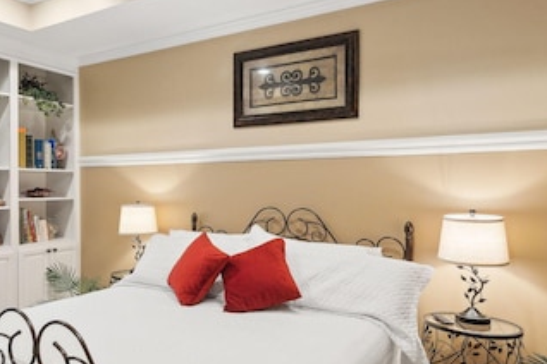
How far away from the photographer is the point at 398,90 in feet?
11.1

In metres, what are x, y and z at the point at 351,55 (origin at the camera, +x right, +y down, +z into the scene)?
(0.48, -0.83, 3.49)

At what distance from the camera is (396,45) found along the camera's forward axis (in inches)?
134

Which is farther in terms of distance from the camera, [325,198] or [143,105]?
[143,105]

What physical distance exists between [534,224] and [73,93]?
12.5ft

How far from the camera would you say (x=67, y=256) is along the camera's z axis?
4458mm

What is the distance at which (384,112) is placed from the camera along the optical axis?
343cm

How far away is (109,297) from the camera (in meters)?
2.71

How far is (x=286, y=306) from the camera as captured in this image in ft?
8.89

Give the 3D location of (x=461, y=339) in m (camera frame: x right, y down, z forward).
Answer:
(1.07, 0.94, 3.22)

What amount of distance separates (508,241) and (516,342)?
0.54 meters

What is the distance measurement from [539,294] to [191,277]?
1.89 meters

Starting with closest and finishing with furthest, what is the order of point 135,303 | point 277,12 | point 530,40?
point 135,303 < point 530,40 < point 277,12

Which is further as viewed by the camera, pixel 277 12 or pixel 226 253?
pixel 277 12

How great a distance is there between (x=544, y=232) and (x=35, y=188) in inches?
156

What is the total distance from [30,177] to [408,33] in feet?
11.2

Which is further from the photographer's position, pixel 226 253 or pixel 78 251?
pixel 78 251

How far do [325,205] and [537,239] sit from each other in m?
1.18

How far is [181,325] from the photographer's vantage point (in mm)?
2267

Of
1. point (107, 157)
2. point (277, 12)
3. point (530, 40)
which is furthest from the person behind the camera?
point (107, 157)

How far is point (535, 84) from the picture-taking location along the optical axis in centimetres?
309

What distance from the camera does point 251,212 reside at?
3779mm

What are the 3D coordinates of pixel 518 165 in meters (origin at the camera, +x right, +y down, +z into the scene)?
(1.30, -0.08, 3.08)
